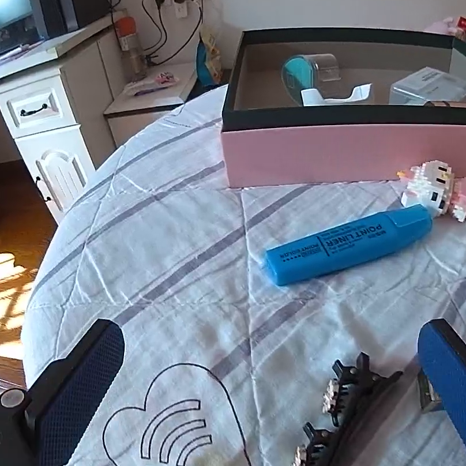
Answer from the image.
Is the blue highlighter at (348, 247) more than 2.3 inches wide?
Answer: No
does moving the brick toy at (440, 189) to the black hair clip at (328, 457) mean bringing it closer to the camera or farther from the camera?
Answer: Closer
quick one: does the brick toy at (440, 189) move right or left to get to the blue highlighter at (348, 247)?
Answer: Left
